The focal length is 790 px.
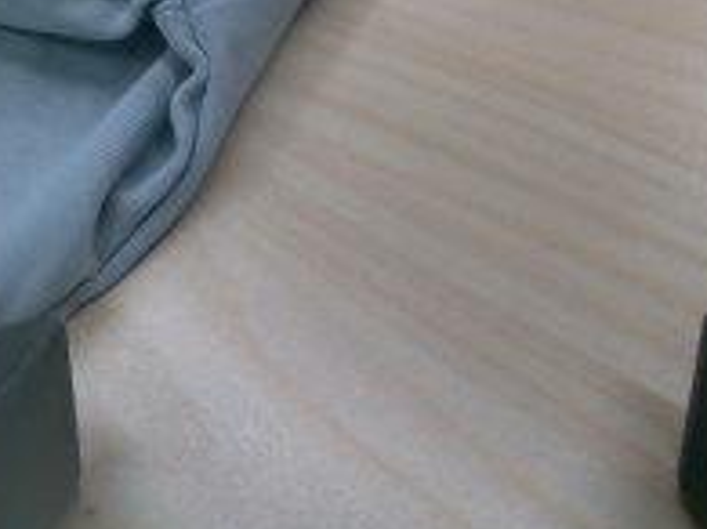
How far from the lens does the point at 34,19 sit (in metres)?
0.121

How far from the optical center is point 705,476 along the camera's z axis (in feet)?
0.309

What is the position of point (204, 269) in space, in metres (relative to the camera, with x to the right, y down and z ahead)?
(-0.022, 0.001, 0.117)

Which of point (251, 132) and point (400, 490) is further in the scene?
point (251, 132)

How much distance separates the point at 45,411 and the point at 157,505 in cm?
2.6

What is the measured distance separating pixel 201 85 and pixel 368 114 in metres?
0.029

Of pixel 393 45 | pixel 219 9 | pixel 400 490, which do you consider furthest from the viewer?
pixel 393 45

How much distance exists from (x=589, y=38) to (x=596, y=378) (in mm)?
68

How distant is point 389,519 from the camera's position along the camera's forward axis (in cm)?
9.8

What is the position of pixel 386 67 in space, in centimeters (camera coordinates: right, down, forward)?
(0.5, -3.5, 14.1)

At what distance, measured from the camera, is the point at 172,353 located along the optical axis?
4.30 inches

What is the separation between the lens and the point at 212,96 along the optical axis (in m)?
0.120

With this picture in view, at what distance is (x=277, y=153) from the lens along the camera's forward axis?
0.129 metres

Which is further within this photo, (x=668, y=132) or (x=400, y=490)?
(x=668, y=132)

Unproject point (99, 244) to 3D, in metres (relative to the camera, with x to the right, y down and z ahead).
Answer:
(-0.037, -0.003, 0.112)

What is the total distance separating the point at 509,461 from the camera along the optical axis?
103mm

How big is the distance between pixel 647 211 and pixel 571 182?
0.012 m

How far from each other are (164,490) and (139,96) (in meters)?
0.059

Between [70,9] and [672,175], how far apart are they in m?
0.098

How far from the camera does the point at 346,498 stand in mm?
99

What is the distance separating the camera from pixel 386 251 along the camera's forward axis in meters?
0.120

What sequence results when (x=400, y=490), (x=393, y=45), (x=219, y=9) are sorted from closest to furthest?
(x=400, y=490) → (x=219, y=9) → (x=393, y=45)
